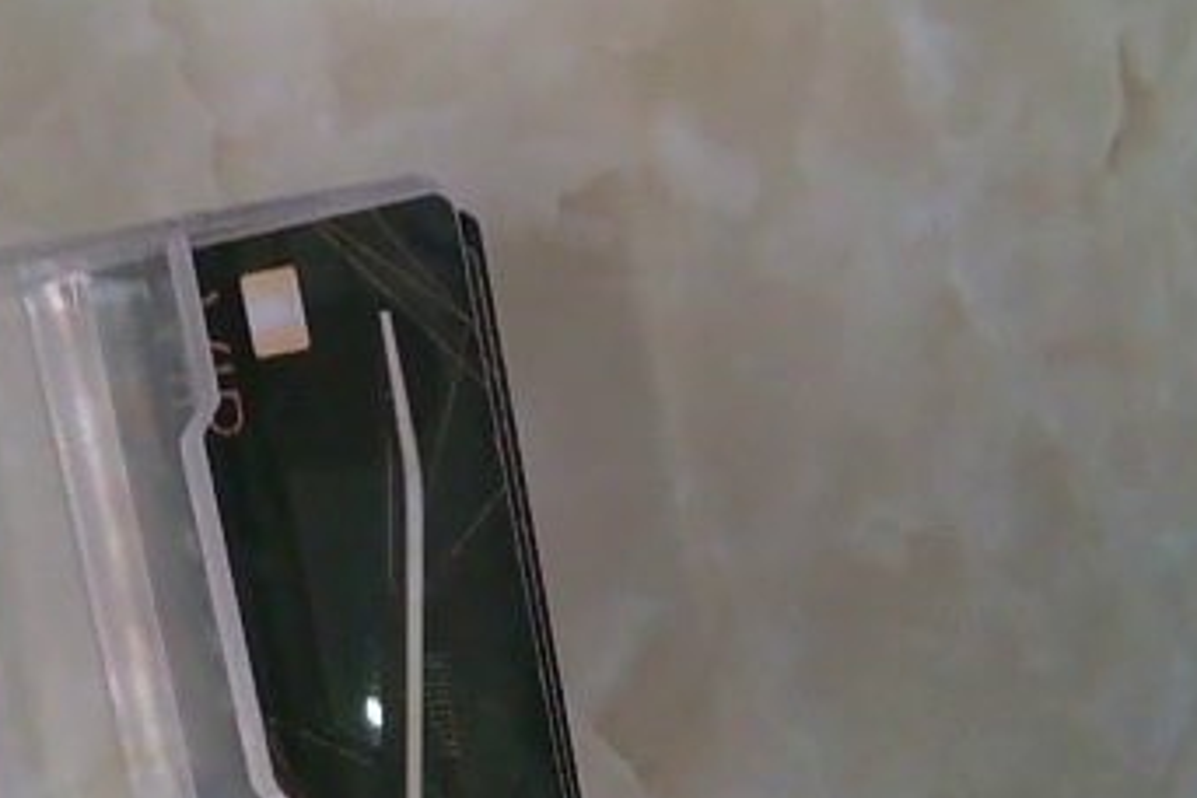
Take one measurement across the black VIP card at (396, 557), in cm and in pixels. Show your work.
Actual size ≈ 4.0 cm
Edges: (235, 586), (531, 533)
Size in pixels = √((531 − 235)² + (586 − 533)²) = 301 px
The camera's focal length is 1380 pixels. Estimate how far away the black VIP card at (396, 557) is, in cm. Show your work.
Depth = focal length × actual size / size in pixels = 1380 × 4.0 / 301 = 18.3 cm
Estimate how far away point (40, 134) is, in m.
0.22
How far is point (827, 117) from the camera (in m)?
0.27
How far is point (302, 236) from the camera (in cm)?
17.6
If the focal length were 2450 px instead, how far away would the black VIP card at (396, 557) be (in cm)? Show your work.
Depth = focal length × actual size / size in pixels = 2450 × 4.0 / 301 = 32.6 cm
